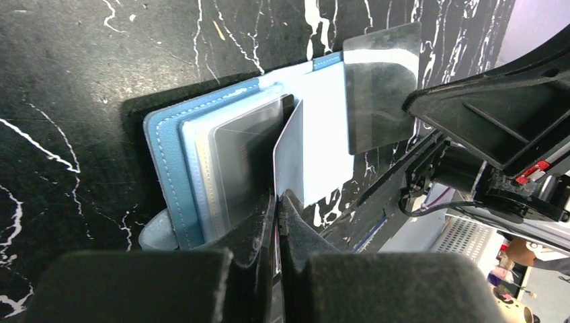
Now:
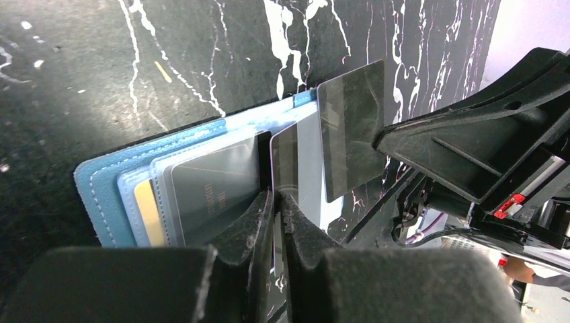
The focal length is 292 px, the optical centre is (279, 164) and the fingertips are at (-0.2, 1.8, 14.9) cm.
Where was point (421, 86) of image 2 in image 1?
[436, 61]
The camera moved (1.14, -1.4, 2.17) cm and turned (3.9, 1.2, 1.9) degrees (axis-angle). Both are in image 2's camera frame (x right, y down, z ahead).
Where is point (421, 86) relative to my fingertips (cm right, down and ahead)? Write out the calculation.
In image 1: (436, 61)
Lens distortion: small
Without the rotation = (436, 61) rotated by (-3.9, -1.2, -1.9) degrees = (422, 79)
Parallax in y = 79 - 86 = -7 px, too small to triangulate
Estimated depth ≈ 30.2 cm
Right of the camera ≈ 14.9 cm
Down from the camera ≈ -8.1 cm
Offset = (right, down, depth) - fingertips = (14.9, -8.1, 30.2) - (-0.2, 1.8, 14.9) = (15.1, -9.9, 15.3) cm
Is that point where the fingertips would close? no
